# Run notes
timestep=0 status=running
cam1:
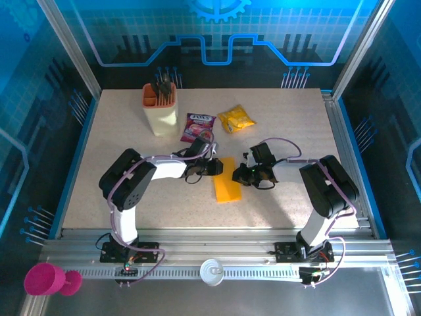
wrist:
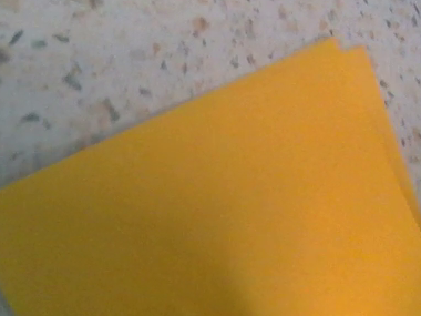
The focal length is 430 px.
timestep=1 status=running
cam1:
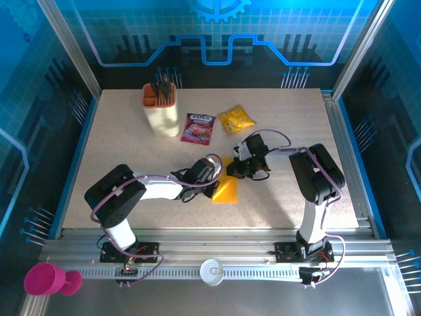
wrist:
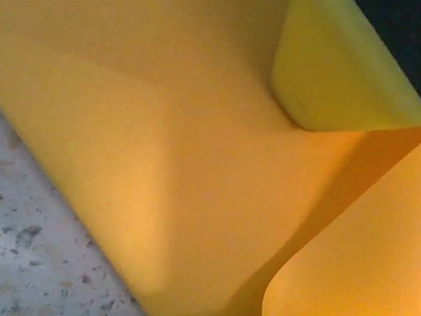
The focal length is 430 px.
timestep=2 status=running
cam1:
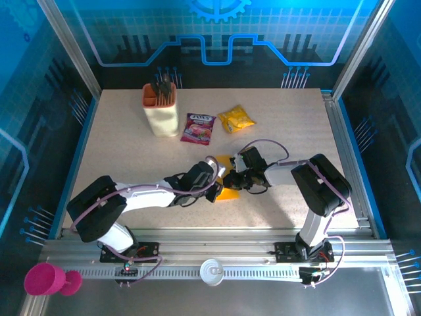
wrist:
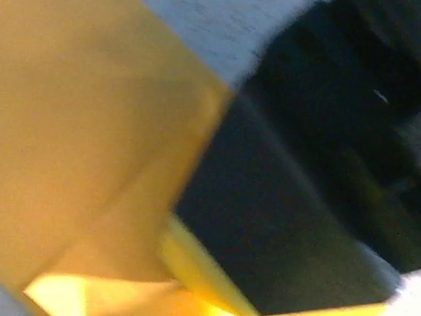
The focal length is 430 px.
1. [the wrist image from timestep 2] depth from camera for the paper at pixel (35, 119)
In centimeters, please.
It's about 15.0 cm away.
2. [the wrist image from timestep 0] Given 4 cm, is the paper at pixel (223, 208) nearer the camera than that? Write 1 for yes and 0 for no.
0
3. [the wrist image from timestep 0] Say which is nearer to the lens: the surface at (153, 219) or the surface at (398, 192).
Should be the surface at (153, 219).
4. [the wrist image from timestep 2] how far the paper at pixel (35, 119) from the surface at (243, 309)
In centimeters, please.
~9.4 cm
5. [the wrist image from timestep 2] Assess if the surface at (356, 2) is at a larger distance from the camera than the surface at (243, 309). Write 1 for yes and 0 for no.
0
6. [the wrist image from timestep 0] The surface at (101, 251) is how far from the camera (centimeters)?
That's 8.4 cm.
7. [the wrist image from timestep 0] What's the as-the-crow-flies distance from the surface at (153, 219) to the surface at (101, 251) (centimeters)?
Best guess: 1.2 cm.
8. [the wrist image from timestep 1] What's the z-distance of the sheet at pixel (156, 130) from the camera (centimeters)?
The depth is 10.3 cm.
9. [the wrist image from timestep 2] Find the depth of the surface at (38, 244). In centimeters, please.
Its depth is about 13.7 cm.
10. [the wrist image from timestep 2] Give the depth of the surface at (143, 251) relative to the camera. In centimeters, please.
That's 14.1 cm.
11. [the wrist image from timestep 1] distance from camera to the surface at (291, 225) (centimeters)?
Its depth is about 9.9 cm.
